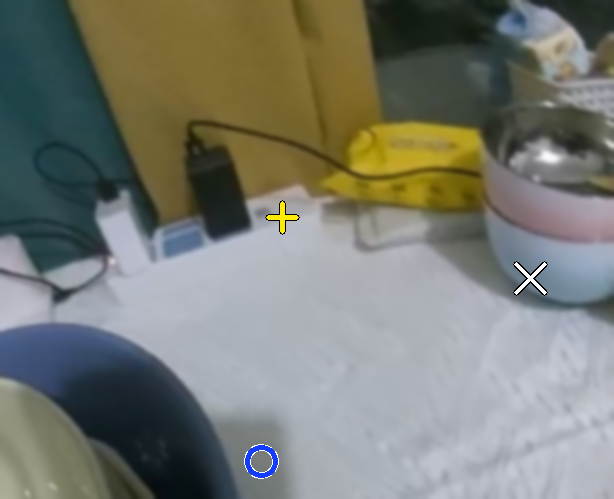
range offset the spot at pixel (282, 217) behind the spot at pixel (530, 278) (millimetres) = 131
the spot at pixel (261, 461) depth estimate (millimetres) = 284
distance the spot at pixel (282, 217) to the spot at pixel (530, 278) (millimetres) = 213
